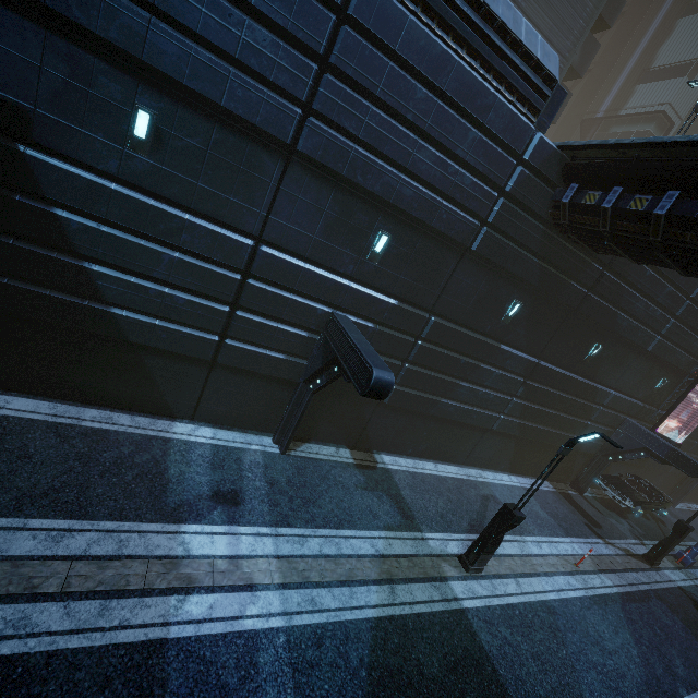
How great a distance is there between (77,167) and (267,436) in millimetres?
8723

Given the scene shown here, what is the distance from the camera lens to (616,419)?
18375mm

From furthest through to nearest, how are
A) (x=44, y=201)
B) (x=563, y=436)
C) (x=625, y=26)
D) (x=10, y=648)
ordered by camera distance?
(x=625, y=26) > (x=563, y=436) > (x=44, y=201) > (x=10, y=648)

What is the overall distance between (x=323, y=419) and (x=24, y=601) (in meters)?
8.28

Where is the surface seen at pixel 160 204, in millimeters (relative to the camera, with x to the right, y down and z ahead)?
(-4289, -3295, 7957)

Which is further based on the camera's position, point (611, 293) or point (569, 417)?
point (569, 417)

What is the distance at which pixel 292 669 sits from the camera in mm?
6398

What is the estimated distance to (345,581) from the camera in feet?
27.7

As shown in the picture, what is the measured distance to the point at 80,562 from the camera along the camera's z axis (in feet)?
20.9

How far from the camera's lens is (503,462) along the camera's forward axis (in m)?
17.4

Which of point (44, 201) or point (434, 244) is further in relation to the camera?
point (434, 244)

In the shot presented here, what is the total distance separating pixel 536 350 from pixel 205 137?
13.5 meters

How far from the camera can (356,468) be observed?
12562 mm

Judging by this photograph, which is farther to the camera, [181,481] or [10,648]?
[181,481]

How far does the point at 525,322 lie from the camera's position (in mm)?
13391

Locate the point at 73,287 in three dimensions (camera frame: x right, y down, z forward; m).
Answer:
(-6.40, -1.43, 8.12)

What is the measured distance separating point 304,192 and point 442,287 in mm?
5312

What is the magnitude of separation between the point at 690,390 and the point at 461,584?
17695 mm

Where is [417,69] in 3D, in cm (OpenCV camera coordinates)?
(161, -661, 824)

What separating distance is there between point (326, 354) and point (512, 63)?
30.6 ft

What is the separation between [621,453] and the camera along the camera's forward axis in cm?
1848

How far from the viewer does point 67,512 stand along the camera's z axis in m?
7.04

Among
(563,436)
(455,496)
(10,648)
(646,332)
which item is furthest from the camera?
(563,436)
